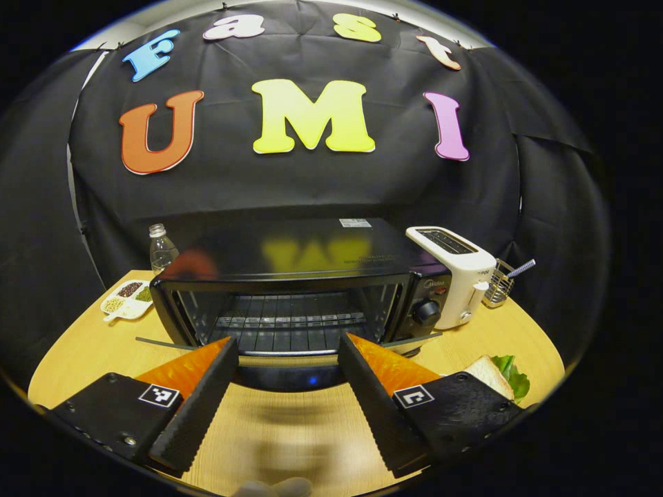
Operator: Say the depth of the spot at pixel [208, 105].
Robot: about 41.5 cm
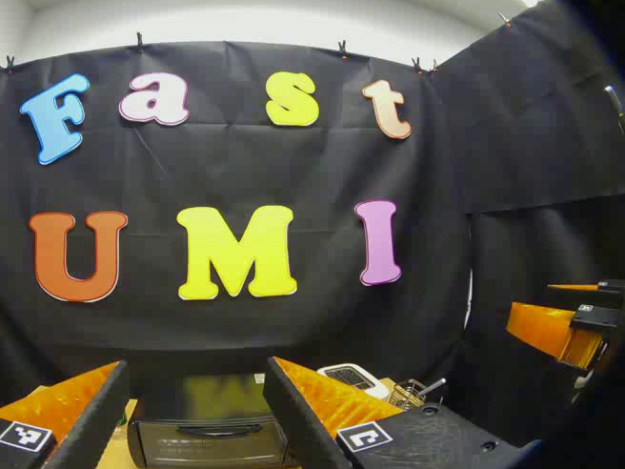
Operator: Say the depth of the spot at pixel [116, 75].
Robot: about 72.1 cm
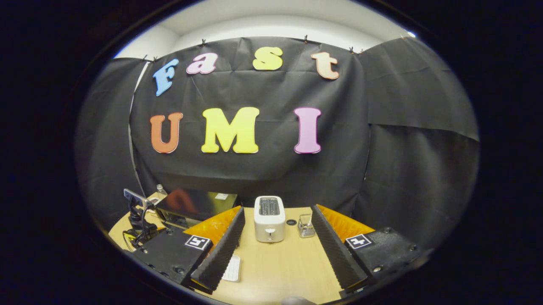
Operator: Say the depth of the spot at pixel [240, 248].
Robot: about 42.2 cm
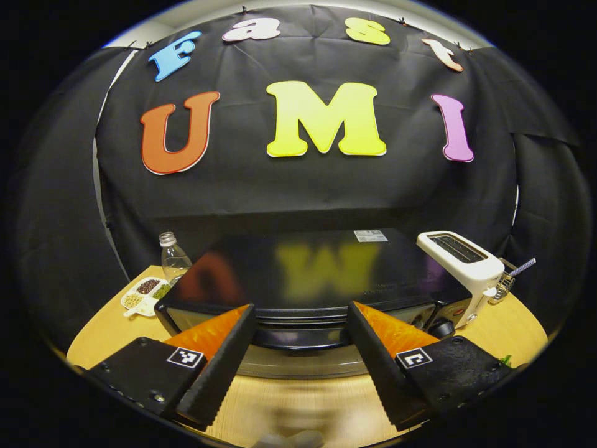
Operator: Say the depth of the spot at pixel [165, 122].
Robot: about 44.3 cm
